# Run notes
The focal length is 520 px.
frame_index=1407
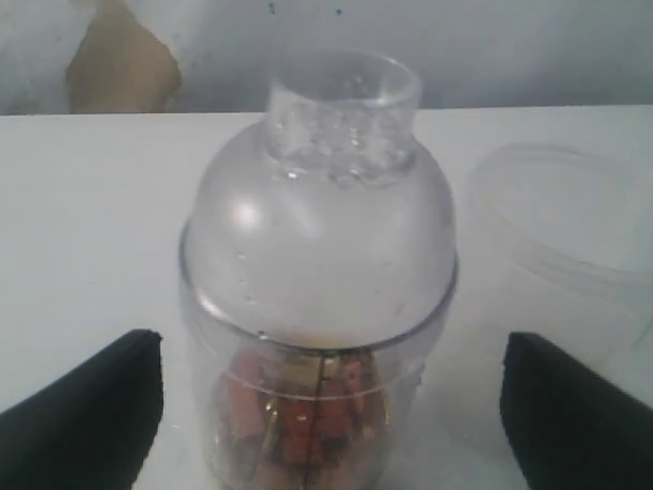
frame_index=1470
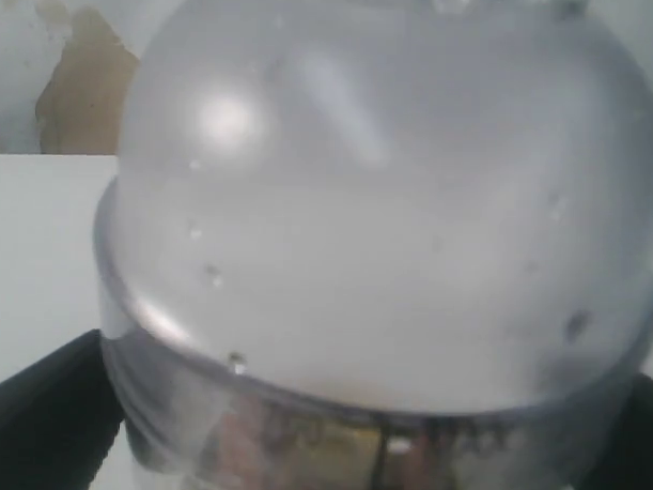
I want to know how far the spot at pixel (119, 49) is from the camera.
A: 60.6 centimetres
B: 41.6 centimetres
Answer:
B: 41.6 centimetres
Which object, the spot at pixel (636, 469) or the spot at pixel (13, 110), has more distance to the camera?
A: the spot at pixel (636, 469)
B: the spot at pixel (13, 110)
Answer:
B: the spot at pixel (13, 110)
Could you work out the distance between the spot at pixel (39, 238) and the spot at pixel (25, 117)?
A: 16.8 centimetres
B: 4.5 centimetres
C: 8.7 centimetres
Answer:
A: 16.8 centimetres
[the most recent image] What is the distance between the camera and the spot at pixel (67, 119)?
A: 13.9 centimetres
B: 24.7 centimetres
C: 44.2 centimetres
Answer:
C: 44.2 centimetres
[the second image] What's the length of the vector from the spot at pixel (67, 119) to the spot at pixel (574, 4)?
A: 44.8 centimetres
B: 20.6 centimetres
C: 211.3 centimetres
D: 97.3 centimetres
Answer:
A: 44.8 centimetres
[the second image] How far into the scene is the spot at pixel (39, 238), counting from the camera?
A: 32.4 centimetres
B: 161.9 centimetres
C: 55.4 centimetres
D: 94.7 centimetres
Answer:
A: 32.4 centimetres
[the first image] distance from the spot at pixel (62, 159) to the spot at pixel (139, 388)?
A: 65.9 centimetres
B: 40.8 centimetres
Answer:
B: 40.8 centimetres
